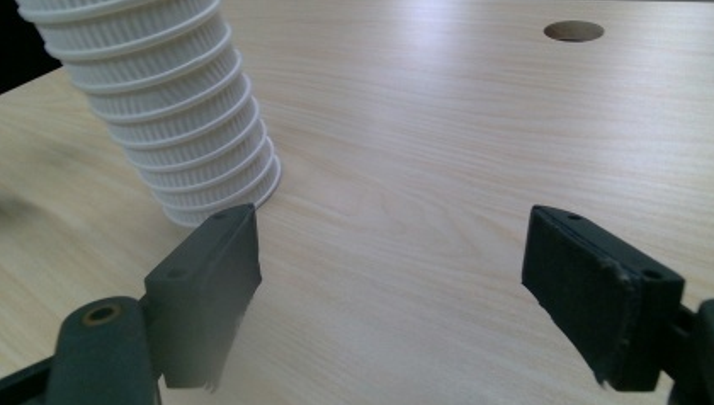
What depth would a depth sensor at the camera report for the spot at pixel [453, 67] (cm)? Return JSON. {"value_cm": 31.9}
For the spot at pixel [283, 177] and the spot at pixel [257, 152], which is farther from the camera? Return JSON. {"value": "spot at pixel [283, 177]"}
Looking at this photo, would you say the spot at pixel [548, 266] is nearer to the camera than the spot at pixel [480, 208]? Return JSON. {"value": true}
